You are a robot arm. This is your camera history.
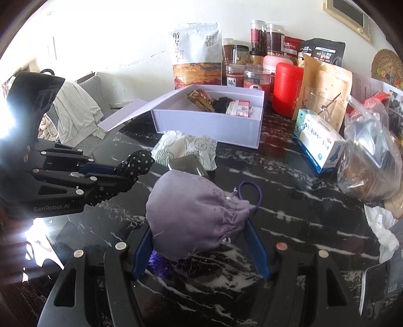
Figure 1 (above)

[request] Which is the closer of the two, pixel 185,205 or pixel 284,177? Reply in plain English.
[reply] I'd say pixel 185,205.
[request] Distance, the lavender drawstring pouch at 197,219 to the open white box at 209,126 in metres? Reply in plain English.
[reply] approx 0.228 metres
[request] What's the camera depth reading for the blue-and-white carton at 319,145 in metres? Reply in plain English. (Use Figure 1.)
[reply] That's 0.210 metres.
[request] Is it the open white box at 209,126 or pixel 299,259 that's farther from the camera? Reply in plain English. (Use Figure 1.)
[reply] That's the open white box at 209,126.
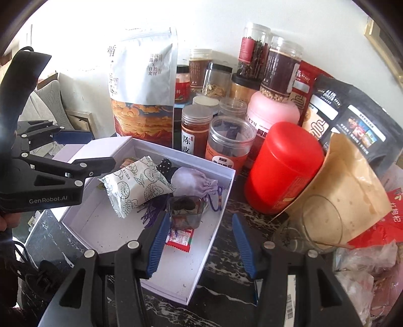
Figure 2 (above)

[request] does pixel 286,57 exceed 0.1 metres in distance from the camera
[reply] yep
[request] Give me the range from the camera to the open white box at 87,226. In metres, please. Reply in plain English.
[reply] Maybe 0.219 metres.
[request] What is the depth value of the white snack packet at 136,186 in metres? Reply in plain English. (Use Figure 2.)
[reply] I'd estimate 0.207 metres.
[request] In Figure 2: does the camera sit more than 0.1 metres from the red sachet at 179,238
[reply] yep
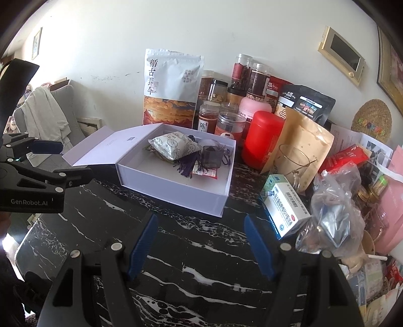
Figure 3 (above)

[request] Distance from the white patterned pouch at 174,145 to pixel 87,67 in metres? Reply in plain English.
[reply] Roughly 0.906 metres in a straight line.
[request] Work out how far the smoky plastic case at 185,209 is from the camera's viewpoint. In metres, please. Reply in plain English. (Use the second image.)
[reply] Around 0.202 metres.
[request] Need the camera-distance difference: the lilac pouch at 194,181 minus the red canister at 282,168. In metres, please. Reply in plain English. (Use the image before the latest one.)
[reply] Roughly 0.044 metres farther from the camera.
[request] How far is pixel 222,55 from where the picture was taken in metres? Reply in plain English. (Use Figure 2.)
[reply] I'd estimate 0.308 metres.
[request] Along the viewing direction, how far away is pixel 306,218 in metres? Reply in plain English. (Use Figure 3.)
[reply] Estimated at 0.220 metres.
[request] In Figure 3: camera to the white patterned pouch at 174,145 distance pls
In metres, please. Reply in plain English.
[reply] I'd say 0.331 metres.
